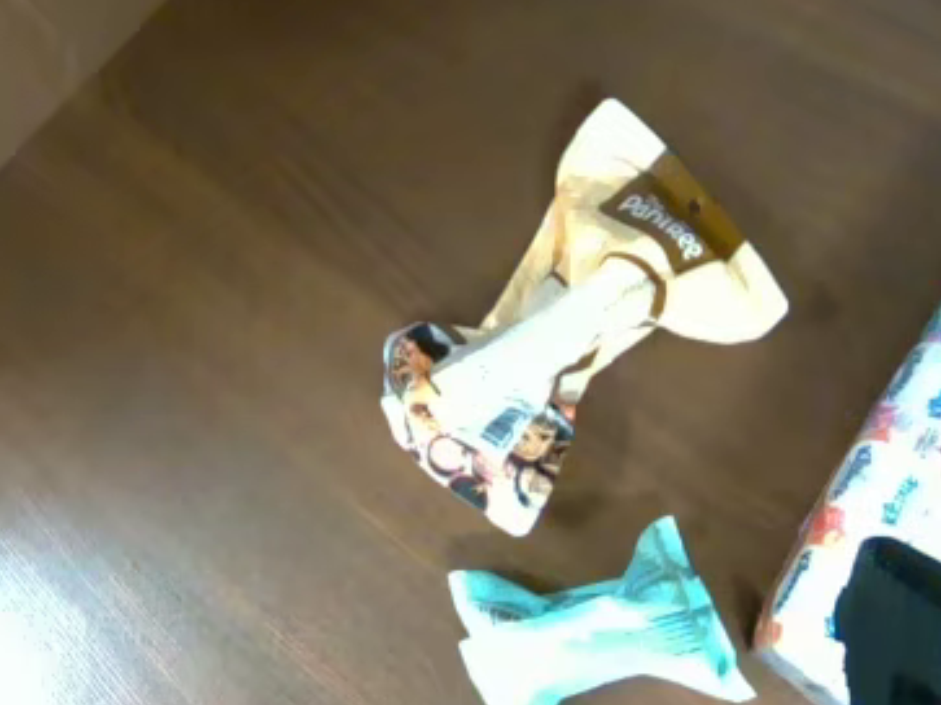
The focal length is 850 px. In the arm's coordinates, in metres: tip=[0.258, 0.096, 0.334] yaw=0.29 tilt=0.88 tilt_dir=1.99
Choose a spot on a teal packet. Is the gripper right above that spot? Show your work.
Teal packet: at (600, 641)
Where the gripper would land: (535, 640)
Offset right in the picture: about 0.028 m
Offset up in the picture: about 0.000 m
Picture right, in the arm's axes = (cos(yaw), sin(yaw)) = (cos(0.29), sin(0.29)) = (0.958, 0.286)
Picture up, in the arm's axes = (-sin(yaw), cos(yaw)) = (-0.286, 0.958)
Move = offset right * picture right + offset up * picture up = 0.028 * (0.958, 0.286) + 0.000 * (-0.286, 0.958) = (0.027, 0.008) m
New position = tip + move = (0.258, 0.096) + (0.027, 0.008) = (0.285, 0.104) m
Distance to move = sqrt(0.027^2 + 0.008^2) = 0.028 m
Lined up (within 0.02 m)? 0.028 >= 0.02, so no
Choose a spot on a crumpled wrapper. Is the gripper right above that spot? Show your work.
Crumpled wrapper: at (574, 343)
Where the gripper would land: (535, 640)
Offset right in the picture: about 0.026 m
Offset up in the picture: about 0.142 m
Picture right, in the arm's axes = (cos(yaw), sin(yaw)) = (cos(0.29), sin(0.29)) = (0.958, 0.286)
Picture up, in the arm's axes = (-sin(yaw), cos(yaw)) = (-0.286, 0.958)
Move = offset right * picture right + offset up * picture up = 0.026 * (0.958, 0.286) + 0.142 * (-0.286, 0.958) = (-0.016, 0.143) m
New position = tip + move = (0.258, 0.096) + (-0.016, 0.143) = (0.242, 0.239) m
Distance to move = sqrt((-0.016)^2 + 0.143^2) = 0.144 m
Lined up (within 0.02 m)? 0.144 >= 0.02, so no
